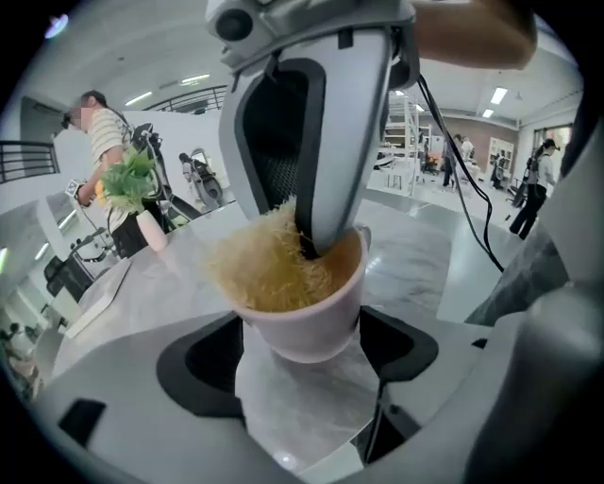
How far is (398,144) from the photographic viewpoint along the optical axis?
82.66 inches

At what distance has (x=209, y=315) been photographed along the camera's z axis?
0.147 metres

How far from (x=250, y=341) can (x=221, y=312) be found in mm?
58

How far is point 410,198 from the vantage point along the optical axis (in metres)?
2.243

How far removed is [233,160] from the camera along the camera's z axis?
0.080 meters

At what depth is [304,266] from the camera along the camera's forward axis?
0.241 feet

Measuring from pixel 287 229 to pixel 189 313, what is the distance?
19.9cm

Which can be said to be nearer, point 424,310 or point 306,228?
point 306,228

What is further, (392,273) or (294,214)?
(392,273)

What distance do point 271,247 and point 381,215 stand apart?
27.8cm

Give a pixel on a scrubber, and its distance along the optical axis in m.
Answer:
[260,270], 0.062 m

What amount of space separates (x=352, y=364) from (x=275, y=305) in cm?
9.0

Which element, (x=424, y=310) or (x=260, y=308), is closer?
(x=260, y=308)

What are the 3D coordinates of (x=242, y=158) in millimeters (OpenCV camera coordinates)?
(-38, -50, 77)

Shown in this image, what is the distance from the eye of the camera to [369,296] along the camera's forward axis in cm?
13.9

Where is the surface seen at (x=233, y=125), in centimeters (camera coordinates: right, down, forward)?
(-4.6, -7.5, 7.2)

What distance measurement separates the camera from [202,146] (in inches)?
94.47

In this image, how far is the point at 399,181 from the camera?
243.0cm
